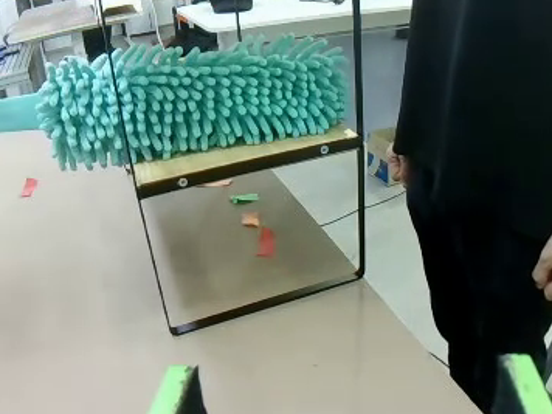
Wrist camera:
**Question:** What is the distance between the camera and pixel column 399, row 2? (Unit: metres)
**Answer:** 2.137 metres

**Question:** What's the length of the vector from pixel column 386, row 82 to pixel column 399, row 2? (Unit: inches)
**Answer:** 61.0 inches

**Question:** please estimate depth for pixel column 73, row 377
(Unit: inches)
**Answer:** 19.2 inches

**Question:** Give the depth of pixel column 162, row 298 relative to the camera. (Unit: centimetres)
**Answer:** 56.3 centimetres

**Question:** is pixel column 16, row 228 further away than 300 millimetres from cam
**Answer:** Yes

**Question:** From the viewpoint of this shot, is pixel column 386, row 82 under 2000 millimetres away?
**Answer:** No

